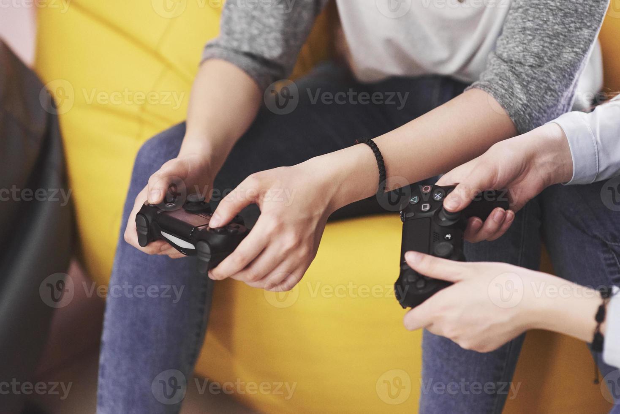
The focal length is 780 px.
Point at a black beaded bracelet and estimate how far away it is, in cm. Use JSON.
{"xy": [597, 330], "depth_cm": 76.5}
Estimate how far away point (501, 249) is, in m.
0.987
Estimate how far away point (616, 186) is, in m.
0.962
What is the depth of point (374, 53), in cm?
115.2
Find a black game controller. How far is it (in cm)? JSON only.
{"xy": [436, 236], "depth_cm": 84.7}
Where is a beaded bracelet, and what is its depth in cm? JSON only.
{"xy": [379, 163], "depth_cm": 93.3}
